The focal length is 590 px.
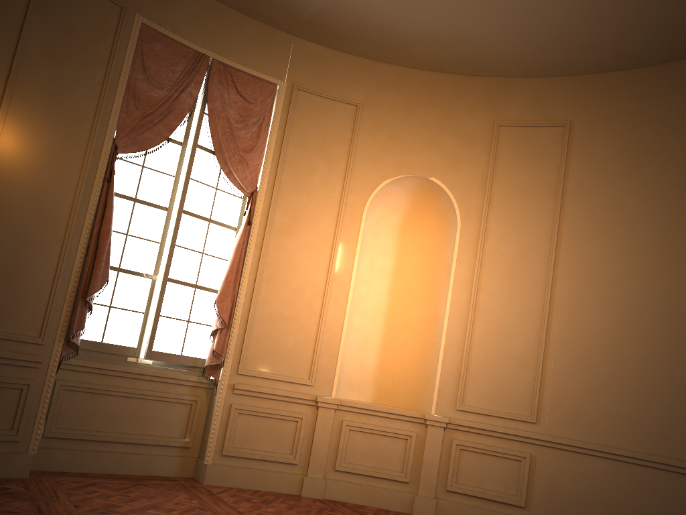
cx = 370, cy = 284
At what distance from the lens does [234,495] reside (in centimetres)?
488

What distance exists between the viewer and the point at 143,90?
4.97 meters

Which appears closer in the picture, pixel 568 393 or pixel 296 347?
pixel 568 393

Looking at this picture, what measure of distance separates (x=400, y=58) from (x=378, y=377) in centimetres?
319

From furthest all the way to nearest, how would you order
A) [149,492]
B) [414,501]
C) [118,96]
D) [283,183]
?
[283,183]
[414,501]
[118,96]
[149,492]

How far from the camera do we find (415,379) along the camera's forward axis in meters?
5.89

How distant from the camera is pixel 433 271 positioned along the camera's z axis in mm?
6034

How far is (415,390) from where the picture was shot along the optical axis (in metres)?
5.85

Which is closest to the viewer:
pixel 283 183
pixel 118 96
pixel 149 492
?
pixel 149 492

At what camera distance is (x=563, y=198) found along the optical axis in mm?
5486

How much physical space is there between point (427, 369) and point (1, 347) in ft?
11.7

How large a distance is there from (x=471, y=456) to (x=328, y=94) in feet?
12.1

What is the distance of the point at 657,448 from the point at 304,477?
9.63 ft

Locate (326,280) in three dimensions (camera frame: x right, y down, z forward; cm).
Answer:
(-42, -4, 563)

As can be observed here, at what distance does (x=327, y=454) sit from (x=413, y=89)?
3.66m

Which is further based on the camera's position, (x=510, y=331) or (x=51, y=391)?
(x=510, y=331)

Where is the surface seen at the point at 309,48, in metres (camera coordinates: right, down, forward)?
(-0.60, -2.32, 5.85)

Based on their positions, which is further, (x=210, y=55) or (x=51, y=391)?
(x=210, y=55)

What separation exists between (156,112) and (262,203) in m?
1.18

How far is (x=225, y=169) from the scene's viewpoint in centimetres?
543

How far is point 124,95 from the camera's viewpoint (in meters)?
4.89

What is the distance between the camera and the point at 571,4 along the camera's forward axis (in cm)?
472

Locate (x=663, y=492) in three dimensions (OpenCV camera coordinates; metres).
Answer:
(2.23, 1.58, 4.52)
